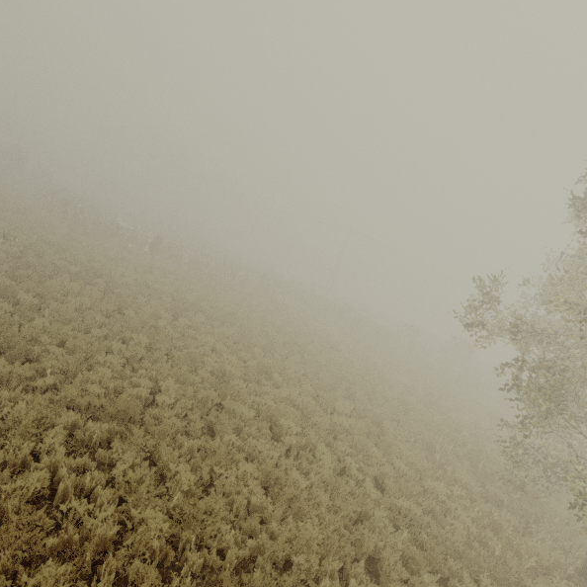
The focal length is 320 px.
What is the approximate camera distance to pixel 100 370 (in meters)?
8.01

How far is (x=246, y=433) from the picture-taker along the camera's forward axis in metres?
8.25

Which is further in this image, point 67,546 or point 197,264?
point 197,264

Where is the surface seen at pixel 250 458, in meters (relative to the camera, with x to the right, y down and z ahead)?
(-1.03, 3.97, 7.70)

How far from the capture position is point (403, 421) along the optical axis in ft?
43.8

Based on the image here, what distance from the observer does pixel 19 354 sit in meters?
7.43

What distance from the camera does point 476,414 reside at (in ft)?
62.8

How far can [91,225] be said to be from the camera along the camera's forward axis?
86.7 ft

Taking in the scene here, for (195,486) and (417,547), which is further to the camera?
(417,547)

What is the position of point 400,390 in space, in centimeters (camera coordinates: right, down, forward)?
(566, 515, 1676)

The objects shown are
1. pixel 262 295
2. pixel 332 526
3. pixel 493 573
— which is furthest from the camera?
pixel 262 295

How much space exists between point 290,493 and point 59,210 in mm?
30200

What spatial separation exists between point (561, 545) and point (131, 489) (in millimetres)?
10801

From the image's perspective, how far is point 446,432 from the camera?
1332 centimetres

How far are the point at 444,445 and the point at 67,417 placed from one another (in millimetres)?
12007

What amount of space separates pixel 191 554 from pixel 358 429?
6801 millimetres

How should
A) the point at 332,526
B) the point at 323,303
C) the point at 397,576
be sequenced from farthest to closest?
1. the point at 323,303
2. the point at 332,526
3. the point at 397,576

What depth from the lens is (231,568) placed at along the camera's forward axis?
4821 millimetres

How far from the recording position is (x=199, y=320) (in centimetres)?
1497

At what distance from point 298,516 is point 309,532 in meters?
0.89

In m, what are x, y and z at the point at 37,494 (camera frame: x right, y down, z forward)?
(-3.93, 3.08, 4.91)

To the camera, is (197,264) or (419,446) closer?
(419,446)

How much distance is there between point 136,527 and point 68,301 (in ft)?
30.6
